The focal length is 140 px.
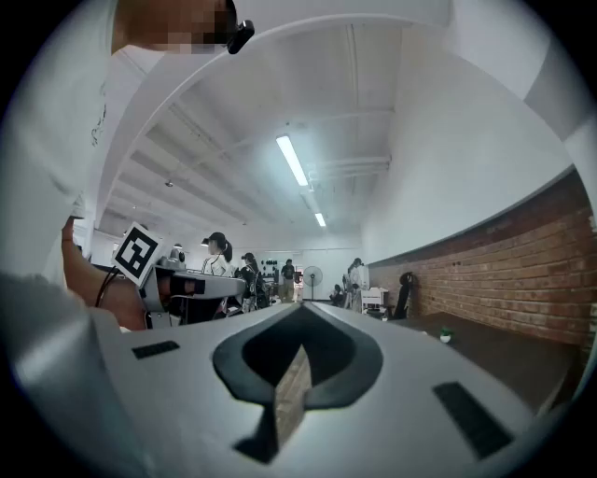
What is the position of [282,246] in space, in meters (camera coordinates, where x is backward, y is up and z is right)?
(-5.391, -0.430, -0.817)

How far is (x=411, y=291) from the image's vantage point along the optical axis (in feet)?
5.36

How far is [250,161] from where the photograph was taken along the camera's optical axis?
104.23 inches

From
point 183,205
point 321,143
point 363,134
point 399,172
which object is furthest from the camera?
point 183,205

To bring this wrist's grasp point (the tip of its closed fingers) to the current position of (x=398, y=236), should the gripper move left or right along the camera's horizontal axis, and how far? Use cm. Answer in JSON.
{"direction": "right", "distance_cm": 141.5}

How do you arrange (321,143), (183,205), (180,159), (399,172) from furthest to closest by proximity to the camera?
(183,205) > (180,159) > (321,143) > (399,172)

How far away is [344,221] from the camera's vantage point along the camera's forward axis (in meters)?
5.12

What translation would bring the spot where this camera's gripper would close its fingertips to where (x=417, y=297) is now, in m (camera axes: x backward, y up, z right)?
(-1.351, -0.752, 1.498)

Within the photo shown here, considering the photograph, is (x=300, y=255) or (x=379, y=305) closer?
(x=379, y=305)

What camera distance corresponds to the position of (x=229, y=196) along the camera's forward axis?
387.2 cm

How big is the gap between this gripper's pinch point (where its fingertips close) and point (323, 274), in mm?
5232

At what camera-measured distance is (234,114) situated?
154.8 cm

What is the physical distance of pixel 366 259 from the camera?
464.2 centimetres

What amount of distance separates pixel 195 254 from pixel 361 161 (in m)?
6.82

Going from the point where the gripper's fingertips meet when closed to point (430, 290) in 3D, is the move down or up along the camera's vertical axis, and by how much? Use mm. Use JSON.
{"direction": "down", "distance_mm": 554}

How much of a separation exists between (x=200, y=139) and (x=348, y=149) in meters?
2.62

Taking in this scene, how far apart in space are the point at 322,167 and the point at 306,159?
0.52 m

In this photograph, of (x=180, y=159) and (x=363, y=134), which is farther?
(x=180, y=159)

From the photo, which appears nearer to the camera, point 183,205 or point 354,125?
point 354,125

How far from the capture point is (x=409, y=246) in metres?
1.52

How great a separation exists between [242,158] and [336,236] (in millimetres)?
4121

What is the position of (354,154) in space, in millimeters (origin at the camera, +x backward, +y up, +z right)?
(-2165, 1408, 877)

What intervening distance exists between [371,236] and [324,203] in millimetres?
1612

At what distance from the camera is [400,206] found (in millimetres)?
1688

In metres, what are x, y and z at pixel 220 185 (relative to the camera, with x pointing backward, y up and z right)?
(-3.260, 1.322, -2.162)

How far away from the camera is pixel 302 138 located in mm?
1939

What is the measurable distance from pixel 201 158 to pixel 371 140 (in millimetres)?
3176
